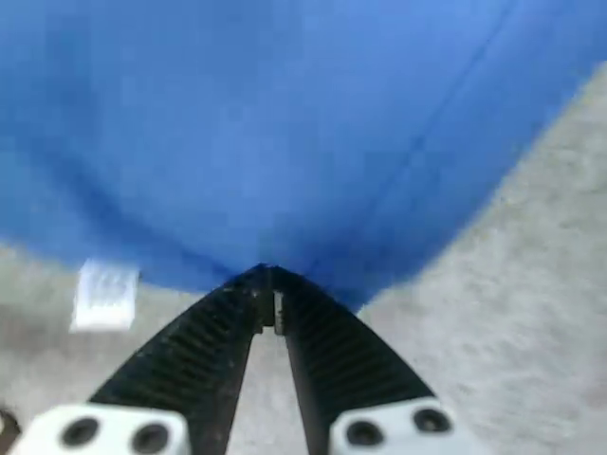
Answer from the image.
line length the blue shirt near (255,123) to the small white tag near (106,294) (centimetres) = 8.5
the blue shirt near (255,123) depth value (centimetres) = 12.4
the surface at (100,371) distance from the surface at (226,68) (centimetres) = 15.5
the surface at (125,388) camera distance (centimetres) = 8.4
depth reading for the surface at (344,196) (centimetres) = 13.5
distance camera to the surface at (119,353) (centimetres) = 19.0
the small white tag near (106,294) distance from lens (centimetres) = 15.6
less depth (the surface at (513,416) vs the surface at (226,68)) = surface at (226,68)
